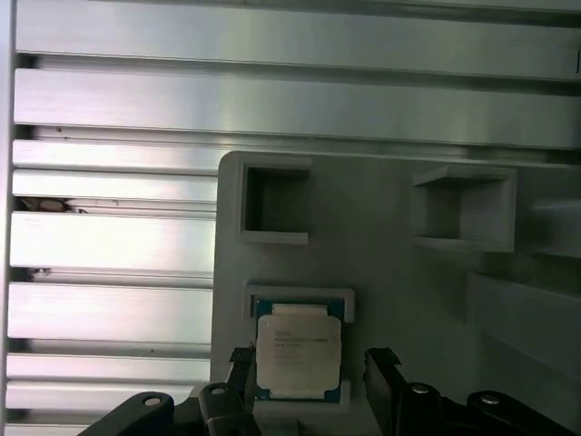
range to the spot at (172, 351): 20.2 centimetres.
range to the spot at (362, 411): 19.8 centimetres.
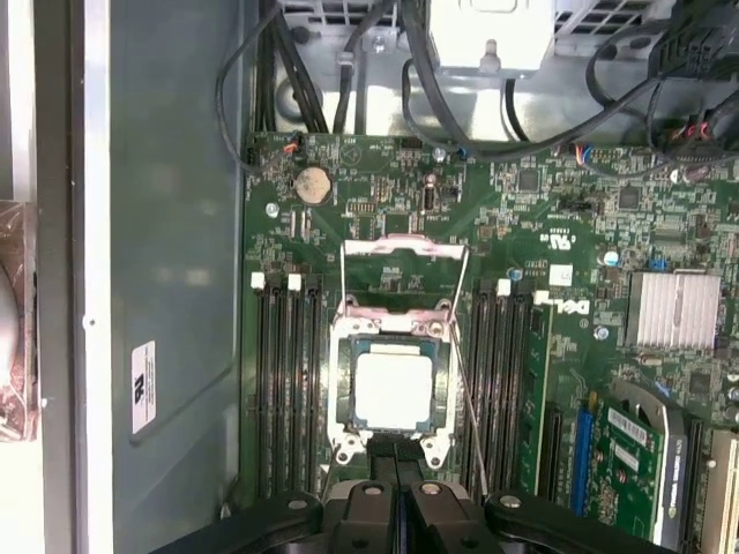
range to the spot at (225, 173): 24.1 centimetres.
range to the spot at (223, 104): 22.3 centimetres.
